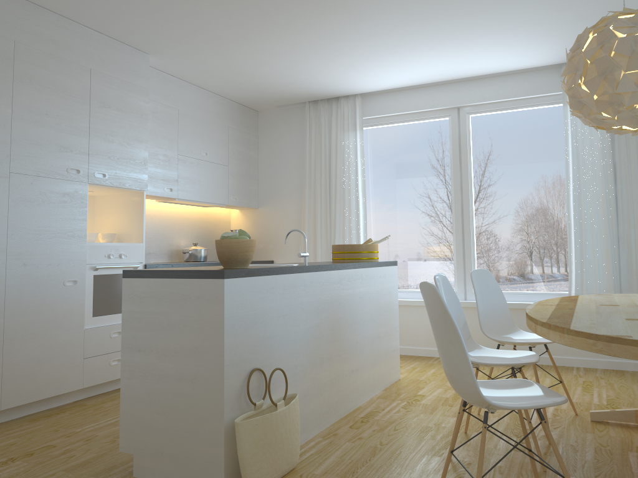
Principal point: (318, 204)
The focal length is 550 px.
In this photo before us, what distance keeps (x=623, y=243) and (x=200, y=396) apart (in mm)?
3862

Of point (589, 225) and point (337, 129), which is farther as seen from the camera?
point (337, 129)

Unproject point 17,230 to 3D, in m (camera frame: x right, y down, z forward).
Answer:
(-1.90, 0.17, 3.48)

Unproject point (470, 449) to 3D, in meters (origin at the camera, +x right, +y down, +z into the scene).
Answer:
(0.78, 1.26, 2.85)

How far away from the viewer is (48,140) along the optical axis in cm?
372

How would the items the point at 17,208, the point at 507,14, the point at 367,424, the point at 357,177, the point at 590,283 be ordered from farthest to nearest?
1. the point at 357,177
2. the point at 590,283
3. the point at 507,14
4. the point at 17,208
5. the point at 367,424

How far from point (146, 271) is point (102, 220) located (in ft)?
7.68

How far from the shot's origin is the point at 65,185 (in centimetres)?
382

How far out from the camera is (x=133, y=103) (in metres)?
4.43

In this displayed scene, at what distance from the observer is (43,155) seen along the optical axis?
12.0ft

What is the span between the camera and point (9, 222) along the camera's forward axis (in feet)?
11.3

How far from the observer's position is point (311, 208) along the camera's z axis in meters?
6.03

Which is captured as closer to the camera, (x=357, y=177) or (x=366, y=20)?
(x=366, y=20)

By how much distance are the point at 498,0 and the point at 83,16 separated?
2871 mm

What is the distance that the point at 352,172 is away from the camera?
583cm

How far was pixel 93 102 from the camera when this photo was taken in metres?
4.07

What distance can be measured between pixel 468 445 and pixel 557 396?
999mm

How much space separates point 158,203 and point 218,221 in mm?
991

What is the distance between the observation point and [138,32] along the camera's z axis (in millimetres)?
4159

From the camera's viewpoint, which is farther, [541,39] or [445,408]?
[541,39]

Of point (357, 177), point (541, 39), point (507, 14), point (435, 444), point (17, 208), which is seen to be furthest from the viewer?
point (357, 177)

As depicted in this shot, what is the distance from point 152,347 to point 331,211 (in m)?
3.49

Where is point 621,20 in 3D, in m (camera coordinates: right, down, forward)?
(1.43, -0.87, 2.61)
